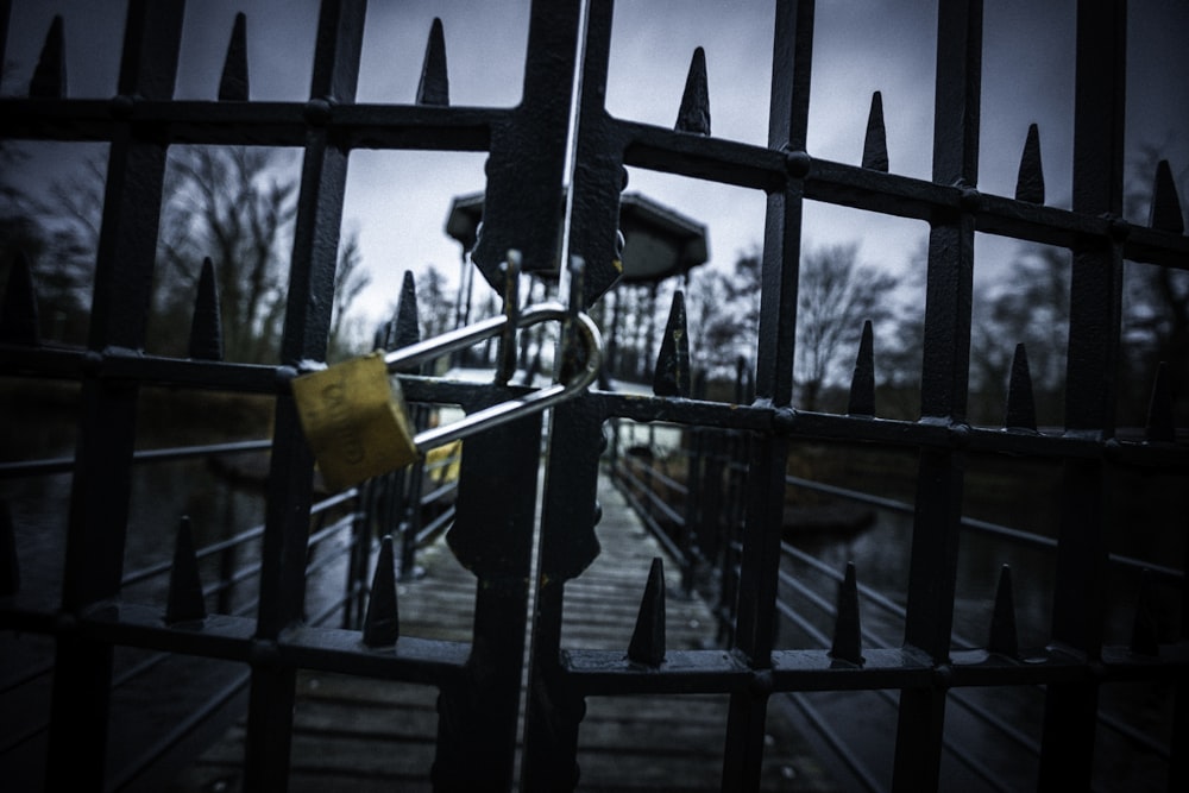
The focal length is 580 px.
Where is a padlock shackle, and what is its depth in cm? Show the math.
Pixel: (513, 403)
Edge pixels: (389, 370), (601, 341)
Span in the image = sqrt((601 - 389)**2 + (370 - 341)**2) = 214 px
Physical span ~ 7.3 cm
Distance = focal length * physical span / span in the image = 580 * 7.3 / 214 = 19.8 cm
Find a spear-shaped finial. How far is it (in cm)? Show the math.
Pixel: (184, 579)
Edge pixels: (184, 516), (184, 621)
Span in the image = 621 - 516 = 105 px
Physical span ~ 4.6 cm
Distance = focal length * physical span / span in the image = 580 * 4.6 / 105 = 25.4 cm
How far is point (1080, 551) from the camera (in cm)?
29.9
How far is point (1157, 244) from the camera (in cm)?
31.2
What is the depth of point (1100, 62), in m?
0.307
